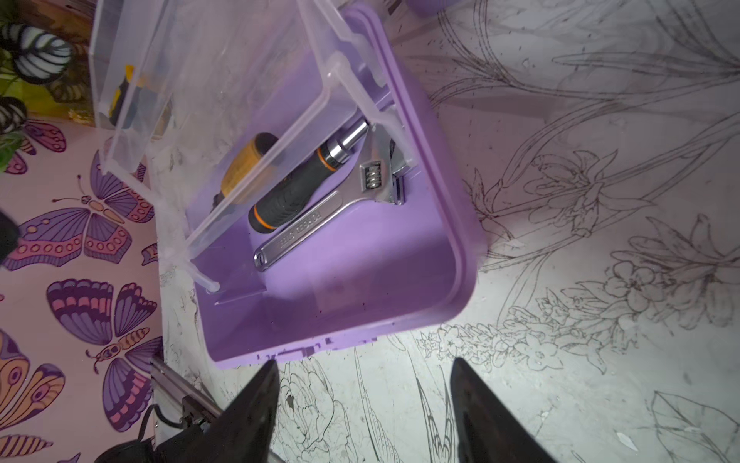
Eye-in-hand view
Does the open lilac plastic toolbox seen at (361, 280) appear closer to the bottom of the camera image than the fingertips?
No.

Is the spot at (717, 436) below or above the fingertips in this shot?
In the shot, the spot at (717, 436) is below the fingertips.

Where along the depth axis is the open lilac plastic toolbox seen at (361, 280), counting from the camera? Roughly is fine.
The open lilac plastic toolbox seen at (361, 280) sits about 23 cm away.

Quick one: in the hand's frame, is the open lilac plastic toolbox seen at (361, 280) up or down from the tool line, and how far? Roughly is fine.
The gripper's vertical error to the open lilac plastic toolbox seen at (361, 280), expressed in its own frame, is 5 cm down.

